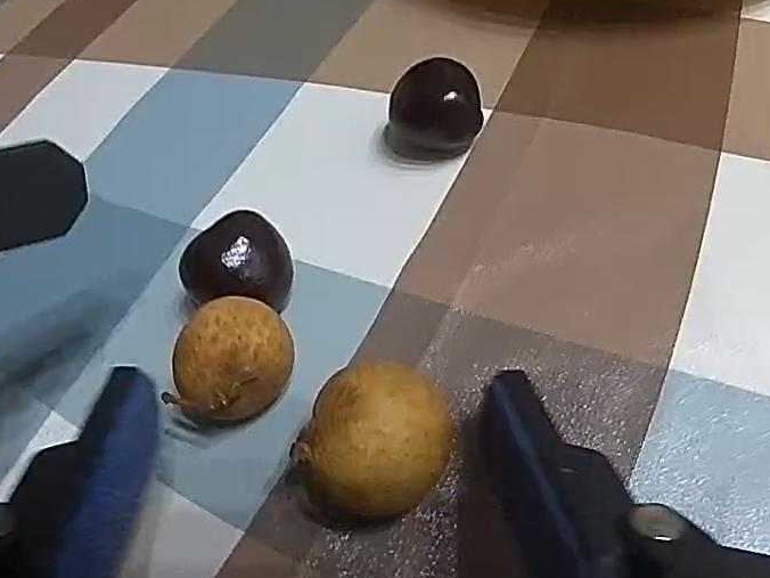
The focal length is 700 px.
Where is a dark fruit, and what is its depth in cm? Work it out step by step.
Position in the image: (236, 257)
Opposite edges: (185, 251), (291, 263)
Span in the image = √((291 - 185)² + (263 - 251)²) = 107 px
Real span ≈ 2.5 cm
Distance from the camera = focal length · real span / span in the image = 700 · 2.5 / 107 = 16.4 cm
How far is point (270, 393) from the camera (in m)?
0.14
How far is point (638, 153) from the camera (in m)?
0.17
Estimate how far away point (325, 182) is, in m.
0.20
